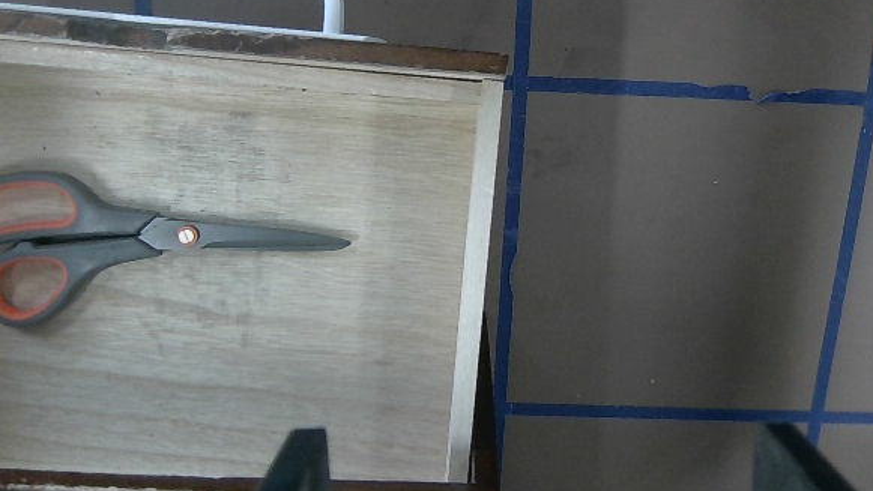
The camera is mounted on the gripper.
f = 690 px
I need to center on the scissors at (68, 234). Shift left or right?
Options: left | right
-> left
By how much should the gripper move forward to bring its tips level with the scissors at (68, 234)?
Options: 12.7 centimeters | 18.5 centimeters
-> 18.5 centimeters
